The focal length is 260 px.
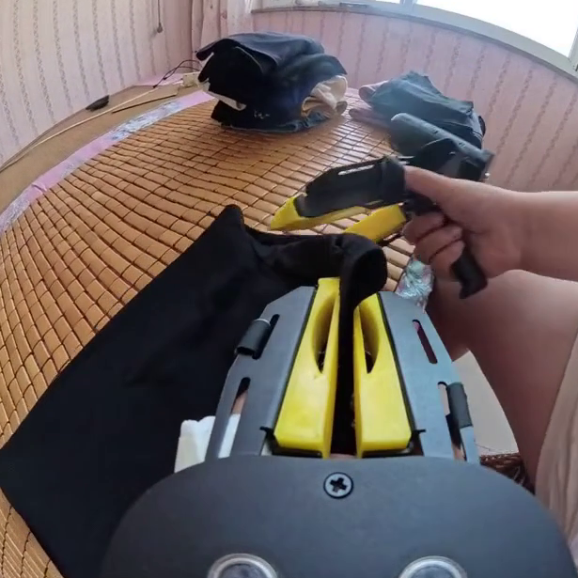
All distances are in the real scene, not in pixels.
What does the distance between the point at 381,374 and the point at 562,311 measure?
0.191 meters

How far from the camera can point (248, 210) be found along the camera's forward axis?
0.364 meters

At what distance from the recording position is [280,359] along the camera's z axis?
81 millimetres

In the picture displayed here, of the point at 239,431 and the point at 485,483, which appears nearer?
the point at 485,483

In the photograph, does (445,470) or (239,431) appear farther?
(239,431)

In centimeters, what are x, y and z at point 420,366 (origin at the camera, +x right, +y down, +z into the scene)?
(3.9, 2.4, 7.2)

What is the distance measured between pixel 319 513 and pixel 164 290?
26.4cm

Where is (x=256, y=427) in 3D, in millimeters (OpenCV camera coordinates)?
(-10, 35, 64)

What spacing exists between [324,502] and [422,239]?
7.93 inches

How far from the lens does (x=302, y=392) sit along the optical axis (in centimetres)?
7.2

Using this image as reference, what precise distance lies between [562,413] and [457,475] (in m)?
0.166

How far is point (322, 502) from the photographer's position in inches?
1.68

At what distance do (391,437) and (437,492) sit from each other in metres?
0.019

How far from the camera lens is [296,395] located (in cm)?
7.1

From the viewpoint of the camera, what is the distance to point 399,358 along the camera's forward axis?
0.075 metres

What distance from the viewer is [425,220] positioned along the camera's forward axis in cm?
18.6

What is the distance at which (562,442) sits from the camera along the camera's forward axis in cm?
9.4

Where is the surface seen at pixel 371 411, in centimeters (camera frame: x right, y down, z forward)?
(2.1, 3.3, 6.4)

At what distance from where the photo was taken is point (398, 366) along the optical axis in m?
0.074
